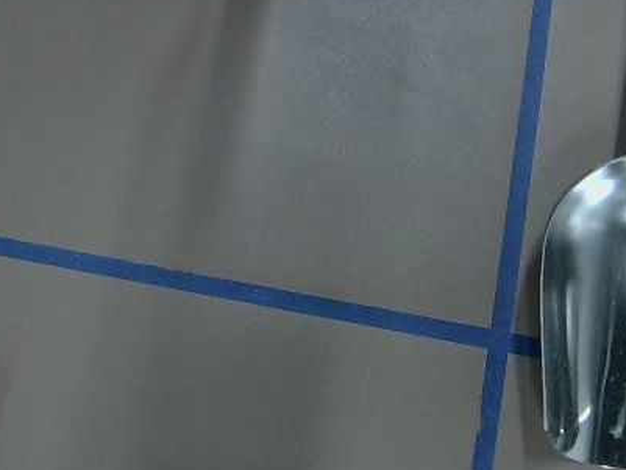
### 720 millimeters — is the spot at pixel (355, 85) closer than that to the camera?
Yep.

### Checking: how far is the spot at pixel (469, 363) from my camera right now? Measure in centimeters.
36.9

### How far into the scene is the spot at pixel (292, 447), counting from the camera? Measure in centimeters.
36.1

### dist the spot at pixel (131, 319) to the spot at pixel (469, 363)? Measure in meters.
0.172

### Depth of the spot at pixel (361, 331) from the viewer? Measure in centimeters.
37.1

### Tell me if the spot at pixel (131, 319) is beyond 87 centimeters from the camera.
Nope.

